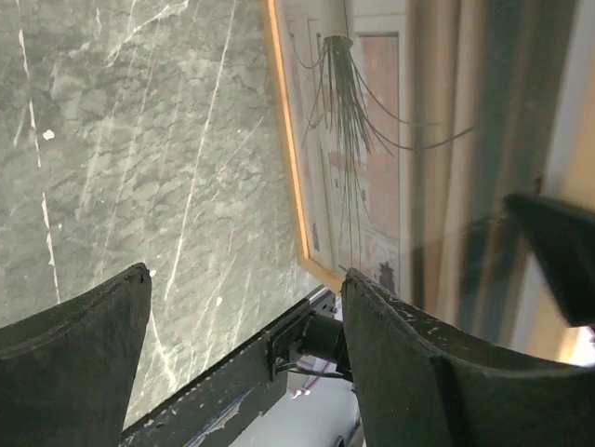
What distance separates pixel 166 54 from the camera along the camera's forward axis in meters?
0.315

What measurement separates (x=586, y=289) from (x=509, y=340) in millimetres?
78

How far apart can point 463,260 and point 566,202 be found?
8.6 cm

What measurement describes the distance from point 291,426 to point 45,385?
0.638 metres

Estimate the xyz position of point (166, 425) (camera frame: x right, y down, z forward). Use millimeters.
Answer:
(-130, 200, 384)

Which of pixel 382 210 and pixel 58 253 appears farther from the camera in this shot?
pixel 382 210

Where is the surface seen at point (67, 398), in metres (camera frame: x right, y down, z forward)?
(-0.048, 0.037, 0.080)

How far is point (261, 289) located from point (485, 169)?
12.18 inches

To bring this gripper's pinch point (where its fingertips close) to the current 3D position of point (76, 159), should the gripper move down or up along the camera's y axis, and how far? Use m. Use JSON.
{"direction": "up", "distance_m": 0.062}

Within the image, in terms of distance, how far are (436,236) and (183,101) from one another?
0.774 ft

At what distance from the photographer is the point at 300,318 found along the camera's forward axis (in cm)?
59.1

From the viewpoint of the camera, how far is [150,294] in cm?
14.1

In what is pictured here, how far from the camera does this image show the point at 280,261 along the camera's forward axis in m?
0.535

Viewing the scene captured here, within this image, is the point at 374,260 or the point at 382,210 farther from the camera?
the point at 374,260

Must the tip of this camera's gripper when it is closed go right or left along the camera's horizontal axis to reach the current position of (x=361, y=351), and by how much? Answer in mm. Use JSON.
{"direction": "right", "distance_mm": 37}

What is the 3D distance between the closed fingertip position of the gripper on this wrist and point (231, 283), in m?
0.304

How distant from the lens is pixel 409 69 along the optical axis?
0.965ft

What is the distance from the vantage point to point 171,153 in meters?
0.334

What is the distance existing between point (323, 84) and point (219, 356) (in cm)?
30.7

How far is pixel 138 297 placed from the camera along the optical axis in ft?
0.413

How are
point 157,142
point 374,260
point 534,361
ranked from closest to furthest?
point 534,361, point 157,142, point 374,260

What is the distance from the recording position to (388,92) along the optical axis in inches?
12.36

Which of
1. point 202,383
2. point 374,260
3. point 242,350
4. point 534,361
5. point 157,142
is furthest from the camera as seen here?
point 242,350

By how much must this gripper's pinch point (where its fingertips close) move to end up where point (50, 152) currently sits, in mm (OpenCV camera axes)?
(-140, -64, 96)

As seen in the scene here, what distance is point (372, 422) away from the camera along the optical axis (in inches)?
4.23

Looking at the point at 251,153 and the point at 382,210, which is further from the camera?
the point at 251,153

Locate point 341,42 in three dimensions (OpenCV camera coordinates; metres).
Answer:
(0.035, -0.147, 0.330)
